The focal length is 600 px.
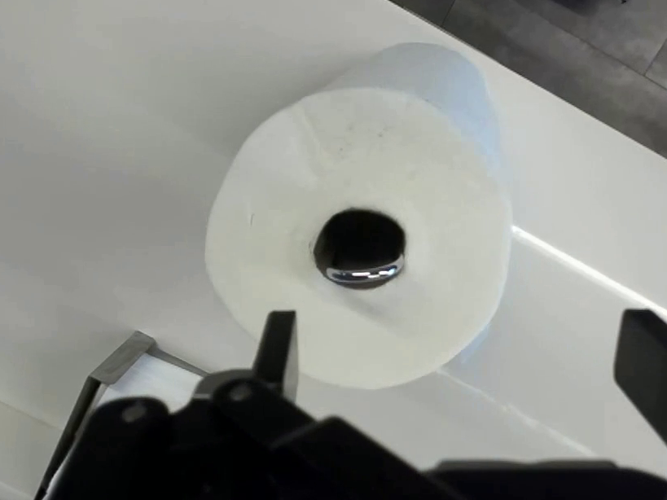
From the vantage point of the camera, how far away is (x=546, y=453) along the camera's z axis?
664 millimetres

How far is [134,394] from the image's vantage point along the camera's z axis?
596 mm

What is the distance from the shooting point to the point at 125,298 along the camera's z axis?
655 mm

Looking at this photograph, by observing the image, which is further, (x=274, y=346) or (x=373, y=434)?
(x=373, y=434)

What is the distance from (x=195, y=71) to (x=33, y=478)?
448mm

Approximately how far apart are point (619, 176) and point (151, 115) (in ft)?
1.530

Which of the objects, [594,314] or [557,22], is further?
[557,22]

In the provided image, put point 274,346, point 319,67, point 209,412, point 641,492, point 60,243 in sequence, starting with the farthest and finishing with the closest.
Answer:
point 60,243, point 319,67, point 274,346, point 209,412, point 641,492

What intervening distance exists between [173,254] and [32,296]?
0.550ft

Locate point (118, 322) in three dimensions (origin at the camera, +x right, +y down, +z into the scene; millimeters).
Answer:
(-236, 80, 663)

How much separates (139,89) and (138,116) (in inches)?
1.03

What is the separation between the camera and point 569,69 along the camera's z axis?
1397mm

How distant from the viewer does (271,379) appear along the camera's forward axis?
126 millimetres

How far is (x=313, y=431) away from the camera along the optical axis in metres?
0.095

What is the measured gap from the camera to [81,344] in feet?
2.210

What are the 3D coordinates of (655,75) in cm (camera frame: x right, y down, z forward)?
(75.7, -41.1, 139.2)

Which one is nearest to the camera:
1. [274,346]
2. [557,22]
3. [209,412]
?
[209,412]

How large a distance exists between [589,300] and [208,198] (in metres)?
0.408

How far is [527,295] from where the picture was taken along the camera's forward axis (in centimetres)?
61.8

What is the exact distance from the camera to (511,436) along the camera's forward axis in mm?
661

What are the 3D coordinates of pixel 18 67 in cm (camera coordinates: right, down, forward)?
(-31.1, -18.0, 60.1)

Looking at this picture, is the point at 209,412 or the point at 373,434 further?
the point at 373,434

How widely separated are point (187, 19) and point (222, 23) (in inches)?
1.33
